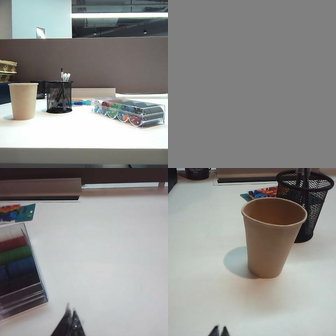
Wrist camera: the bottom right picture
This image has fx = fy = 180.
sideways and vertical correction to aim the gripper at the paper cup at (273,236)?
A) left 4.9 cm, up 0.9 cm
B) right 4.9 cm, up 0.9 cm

B

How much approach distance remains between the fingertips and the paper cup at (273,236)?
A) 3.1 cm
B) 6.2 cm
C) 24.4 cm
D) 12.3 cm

D

